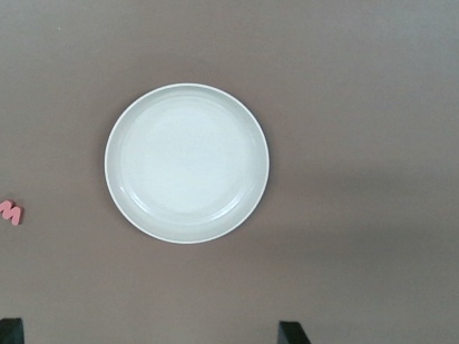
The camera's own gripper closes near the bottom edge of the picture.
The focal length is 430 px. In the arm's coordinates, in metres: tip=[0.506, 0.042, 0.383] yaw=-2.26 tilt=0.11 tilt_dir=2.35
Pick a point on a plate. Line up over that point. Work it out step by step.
Plate: at (186, 161)
Where the gripper would land: (174, 154)
Offset right in the picture: about 0.015 m
Offset up in the picture: about -0.010 m
Picture right, in the arm's axes = (cos(yaw), sin(yaw)) = (cos(-2.26), sin(-2.26)) = (-0.636, -0.772)
Picture up, in the arm's axes = (-sin(yaw), cos(yaw)) = (0.772, -0.636)
Move = offset right * picture right + offset up * picture up = 0.015 * (-0.636, -0.772) + (-0.010) * (0.772, -0.636) = (-0.017, -0.005) m
New position = tip + move = (0.506, 0.042) + (-0.017, -0.005) = (0.489, 0.037) m
Distance to move = sqrt((-0.017)^2 + (-0.005)^2) = 0.018 m
Lined up already (within 0.02 m)? 0.018 < 0.02, so yes
